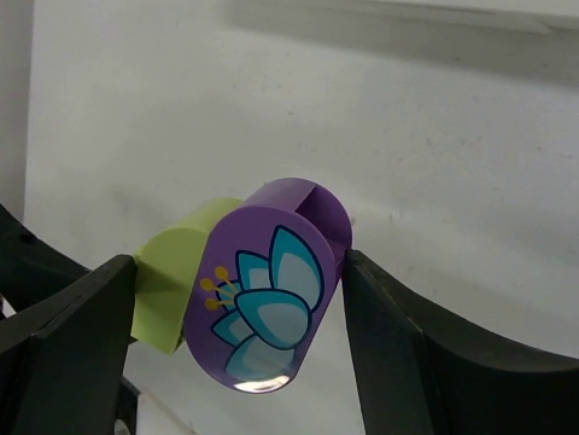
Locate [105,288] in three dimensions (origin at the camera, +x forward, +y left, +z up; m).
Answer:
(0.112, 0.044, -0.017)

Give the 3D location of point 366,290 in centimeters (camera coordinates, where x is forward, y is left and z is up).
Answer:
(11.5, -1.8, -1.7)

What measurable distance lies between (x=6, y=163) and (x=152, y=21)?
16.44 inches

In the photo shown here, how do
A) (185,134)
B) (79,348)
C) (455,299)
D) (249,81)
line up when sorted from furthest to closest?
(185,134), (249,81), (455,299), (79,348)

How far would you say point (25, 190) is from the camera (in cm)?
62.7

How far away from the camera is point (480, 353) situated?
0.073 metres

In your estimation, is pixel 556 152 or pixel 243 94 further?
pixel 243 94

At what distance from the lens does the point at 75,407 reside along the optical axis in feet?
0.308

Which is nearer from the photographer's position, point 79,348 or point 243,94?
point 79,348

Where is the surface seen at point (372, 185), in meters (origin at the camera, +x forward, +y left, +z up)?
(0.257, -0.043, 0.017)

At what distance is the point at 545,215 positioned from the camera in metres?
0.202

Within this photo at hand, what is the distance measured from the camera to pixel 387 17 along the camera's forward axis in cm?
24.4

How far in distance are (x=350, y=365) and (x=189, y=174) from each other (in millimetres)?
186

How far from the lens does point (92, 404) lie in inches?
4.05

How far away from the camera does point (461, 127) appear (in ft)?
0.732

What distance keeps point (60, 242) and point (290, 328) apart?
0.491 metres

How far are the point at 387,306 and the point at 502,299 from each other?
5.48 inches

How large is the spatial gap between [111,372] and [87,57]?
1.478ft

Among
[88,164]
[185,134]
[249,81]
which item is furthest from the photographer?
[88,164]

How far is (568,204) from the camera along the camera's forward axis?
19.6cm

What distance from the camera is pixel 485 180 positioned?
0.712ft

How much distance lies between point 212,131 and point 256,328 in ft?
0.759

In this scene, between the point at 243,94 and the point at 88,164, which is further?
the point at 88,164
